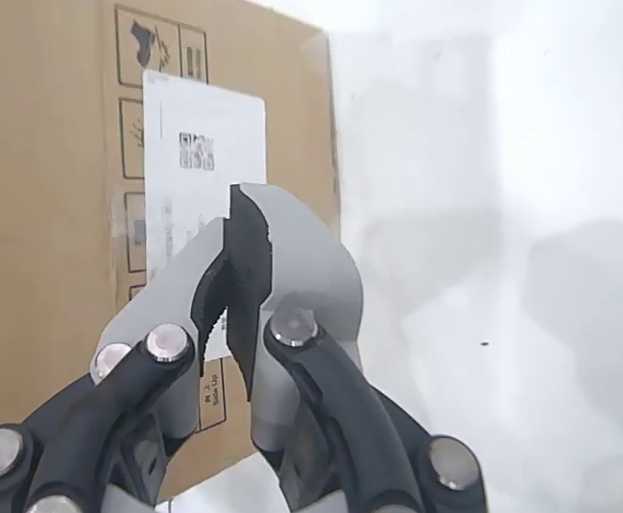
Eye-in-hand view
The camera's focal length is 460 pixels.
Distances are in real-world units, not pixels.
Straight-line distance, the spot at pixel column 59, row 238 to the spot at pixel column 366, row 326?
I'd say 0.19 m.
Camera distance of the spot at pixel column 486, row 186?
Looks like 0.24 m.
Depth reading at the spot at pixel column 199, row 185?
Roughly 0.20 m from the viewpoint.
From the camera's point of view, which is nearer: the spot at pixel column 534, row 170 or the spot at pixel column 59, row 238?
The spot at pixel column 59, row 238 is closer.
How do the spot at pixel column 244, row 480 and the spot at pixel column 489, row 428 compare, which is closer to the camera?
That's the spot at pixel column 489, row 428.
Taking 0.4 m as the threshold, is the spot at pixel column 366, row 326 beyond it from the camera? Return a boolean.
False
Kindly provide the distance between the spot at pixel column 489, row 428 and the spot at pixel column 199, row 185.
That's roughly 0.19 m.
Estimate how far the spot at pixel column 534, row 170 lies from the spot at pixel column 486, row 186 in the physical scene.
It's about 0.02 m.
